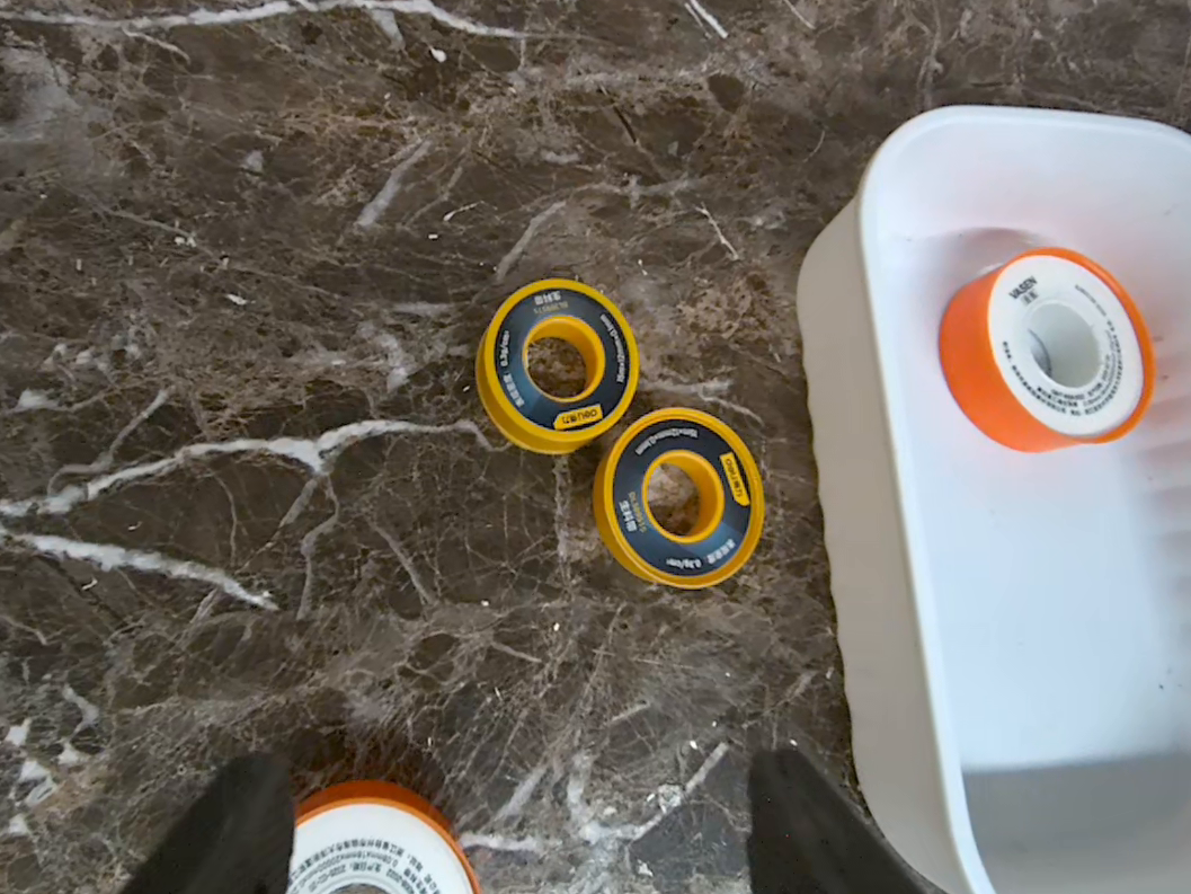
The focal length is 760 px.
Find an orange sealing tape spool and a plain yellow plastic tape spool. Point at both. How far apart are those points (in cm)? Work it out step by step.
Orange sealing tape spool: at (1045, 347), depth ≈ 28.9 cm
Plain yellow plastic tape spool: at (557, 310), depth ≈ 26.4 cm
Gap in the image plane ≈ 18.8 cm
Depth gap = 28.9 − 26.4 = 2.5 cm
Total distance = √(gap in the image plane² + depth gap²) = √(18.8² + 2.5²) = 19.0 cm
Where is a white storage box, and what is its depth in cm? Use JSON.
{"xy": [1149, 761], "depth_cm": 26.8}
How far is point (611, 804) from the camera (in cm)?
24.4
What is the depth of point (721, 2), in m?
0.333
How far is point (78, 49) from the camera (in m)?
0.279
